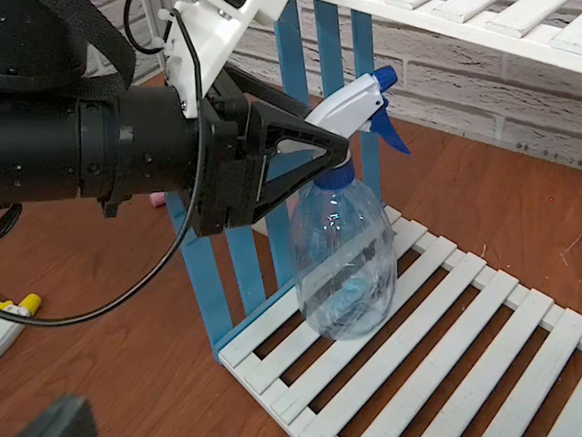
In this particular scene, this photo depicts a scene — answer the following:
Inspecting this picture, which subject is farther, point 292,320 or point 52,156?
point 292,320

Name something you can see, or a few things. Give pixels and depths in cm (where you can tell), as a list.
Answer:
- white printed bracket [222,19]: 27.7 cm
- thin black cable [71,320]

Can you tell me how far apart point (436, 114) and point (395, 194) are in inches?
6.69

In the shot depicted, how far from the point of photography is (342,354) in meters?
0.449

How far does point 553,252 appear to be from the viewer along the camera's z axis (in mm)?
503

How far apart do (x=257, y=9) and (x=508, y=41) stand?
0.132m

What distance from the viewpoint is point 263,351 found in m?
0.469

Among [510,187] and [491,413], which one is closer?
[491,413]

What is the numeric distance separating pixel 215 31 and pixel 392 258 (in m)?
0.225

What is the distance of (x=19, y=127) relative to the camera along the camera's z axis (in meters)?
0.260

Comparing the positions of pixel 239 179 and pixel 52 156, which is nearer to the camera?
pixel 52 156

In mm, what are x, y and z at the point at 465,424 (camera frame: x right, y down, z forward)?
(125, 132, 390)

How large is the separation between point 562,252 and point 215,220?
362mm

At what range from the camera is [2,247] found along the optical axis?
63.3 cm

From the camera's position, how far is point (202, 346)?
0.493 m

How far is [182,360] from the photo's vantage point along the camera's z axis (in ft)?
1.594

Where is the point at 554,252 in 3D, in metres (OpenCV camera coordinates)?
(0.257, 0.030, 0.502)

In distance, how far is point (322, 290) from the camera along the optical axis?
0.422m
